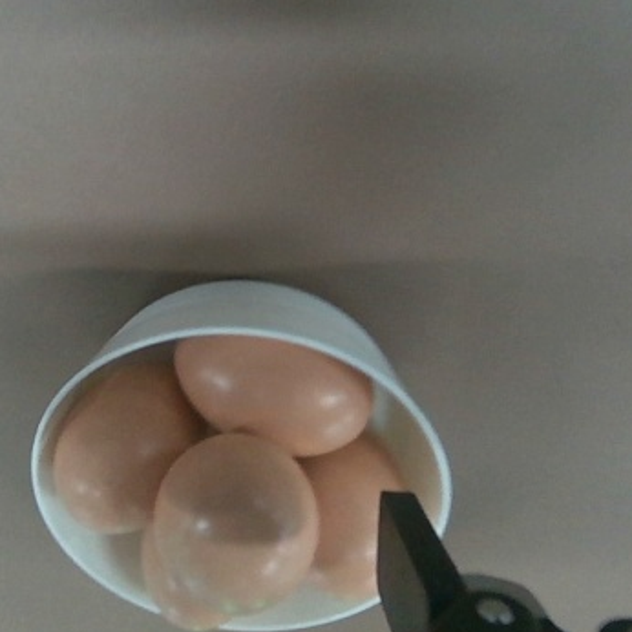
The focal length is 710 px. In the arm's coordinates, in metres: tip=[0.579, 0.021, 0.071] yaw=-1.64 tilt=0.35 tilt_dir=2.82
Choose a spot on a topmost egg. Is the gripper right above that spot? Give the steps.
Topmost egg: at (238, 514)
Going straight down, the gripper lands at: (194, 410)
Offset right in the image: about 0.013 m
Offset up in the image: about -0.017 m
Image right, in the arm's axes = (cos(yaw), sin(yaw)) = (cos(-1.64), sin(-1.64)) = (-0.069, -0.998)
Image up, in the arm's axes = (-sin(yaw), cos(yaw)) = (0.998, -0.069)
Move = offset right * image right + offset up * image up = 0.013 * (-0.069, -0.998) + (-0.017) * (0.998, -0.069) = (-0.018, -0.012) m
Target = tip + move = (0.579, 0.021) + (-0.018, -0.012) = (0.561, 0.009) m
Length of the move = sqrt((-0.018)^2 + (-0.012)^2) = 0.022 m
Lined up (within 0.02 m)? 0.022 >= 0.02, so no
